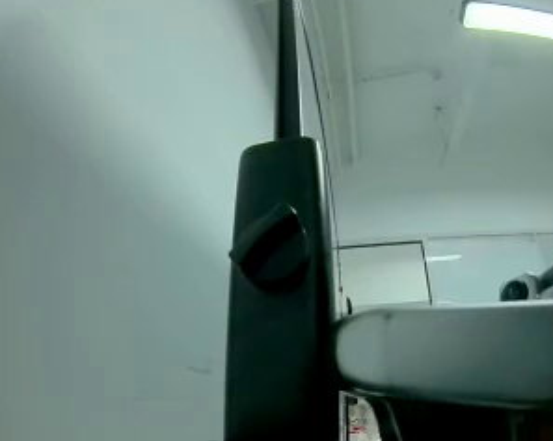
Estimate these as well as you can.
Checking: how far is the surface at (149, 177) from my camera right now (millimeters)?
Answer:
about 548 mm
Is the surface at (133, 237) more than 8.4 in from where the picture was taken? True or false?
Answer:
true
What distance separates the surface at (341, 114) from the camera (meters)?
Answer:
about 2.438 m
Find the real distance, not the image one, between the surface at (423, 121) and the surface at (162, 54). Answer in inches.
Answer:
about 102.8 in
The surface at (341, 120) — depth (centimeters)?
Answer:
about 248.8 cm
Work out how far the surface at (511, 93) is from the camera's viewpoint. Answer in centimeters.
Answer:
about 215.5 cm
